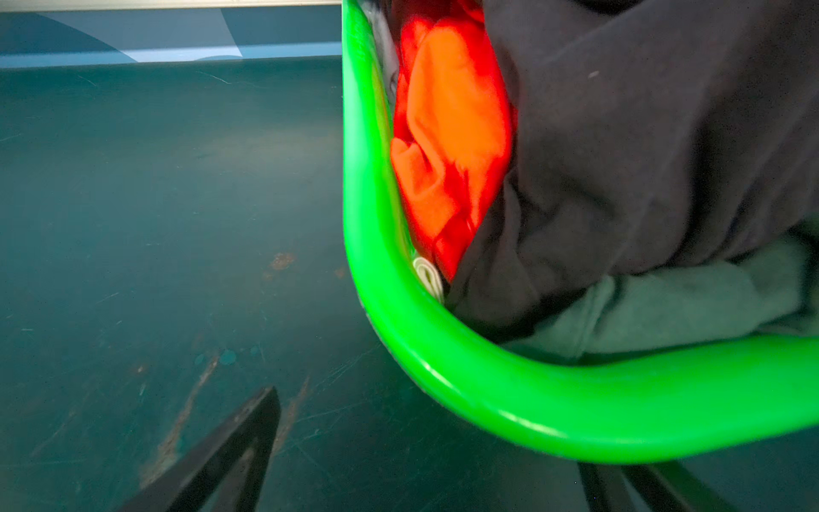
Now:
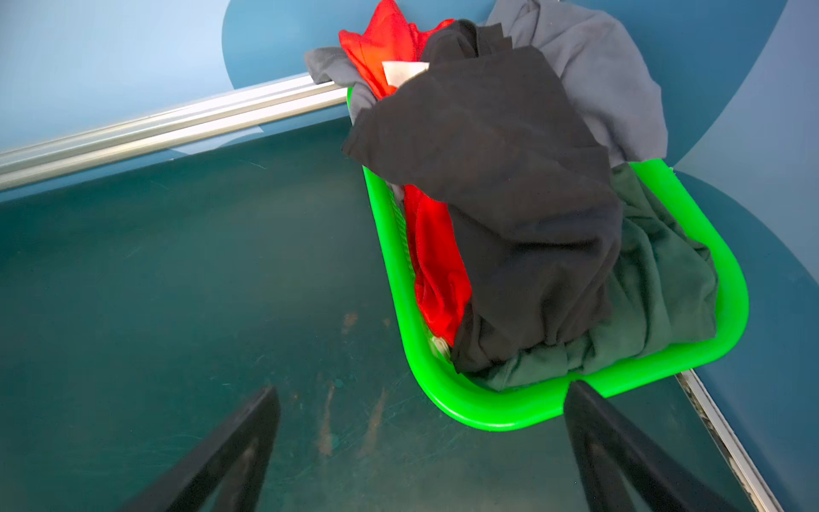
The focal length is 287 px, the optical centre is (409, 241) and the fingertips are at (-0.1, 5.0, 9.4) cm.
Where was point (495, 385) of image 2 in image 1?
[560, 346]
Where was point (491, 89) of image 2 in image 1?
out of view
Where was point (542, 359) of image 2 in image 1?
[685, 288]
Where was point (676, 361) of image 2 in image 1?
out of view
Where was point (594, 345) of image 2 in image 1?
out of view
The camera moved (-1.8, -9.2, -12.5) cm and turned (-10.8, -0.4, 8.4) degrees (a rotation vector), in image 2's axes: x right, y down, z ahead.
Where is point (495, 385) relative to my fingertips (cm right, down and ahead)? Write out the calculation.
Match in image 1: (560, 346)
Lens distortion: small
Without the rotation = (560, 346) rotated by (10.8, 0.4, -8.4) degrees = (566, 266)
Parallax in y = 266 - 385 = -119 px
Pixels from centre = 266 - 241 = 25 px
Depth = (focal length · move down - pixels from centre · move ahead) / parallax = (287 · (-9.2) - 25 · (-12.5)) / (-119) = (-2640.4 - (-312.5)) / (-119) = -2327.9 / (-119) = 19.6 cm
Right of the camera ≈ 5.9 cm
Down from the camera ≈ 9.2 cm
From the fingertips = (right, down, depth) - fingertips = (5.9, 9.2, 19.6) - (-0.1, 5.0, 9.4) = (6.0, 4.2, 10.2) cm
Between the fingers? no
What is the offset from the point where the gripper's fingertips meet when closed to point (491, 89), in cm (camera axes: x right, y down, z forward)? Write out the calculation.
Match in image 1: out of view, so can't triangulate
Depth ≈ 23.4 cm
Right of the camera ≈ 6.6 cm
Down from the camera ≈ -11.6 cm
From the fingertips = (right, down, depth) - fingertips = (6.6, -11.6, 23.4) - (-0.1, 5.0, 9.4) = (6.7, -16.6, 14.0) cm
Between the fingers? no
